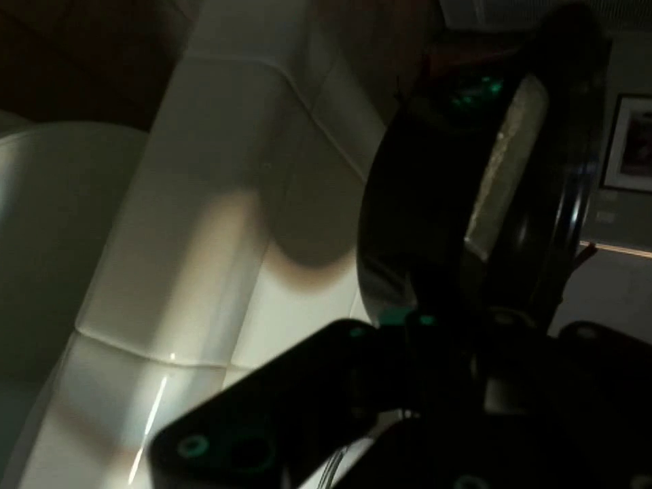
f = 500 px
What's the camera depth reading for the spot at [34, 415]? 25.3cm, roughly.
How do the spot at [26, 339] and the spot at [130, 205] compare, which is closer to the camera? It looks like the spot at [130, 205] is nearer.
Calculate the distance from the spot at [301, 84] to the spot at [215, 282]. About 11.7cm apart.
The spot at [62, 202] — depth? Roughly 51.0cm.
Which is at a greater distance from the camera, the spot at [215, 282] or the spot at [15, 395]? Looks like the spot at [15, 395].
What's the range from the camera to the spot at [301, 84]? About 27.4cm from the camera.
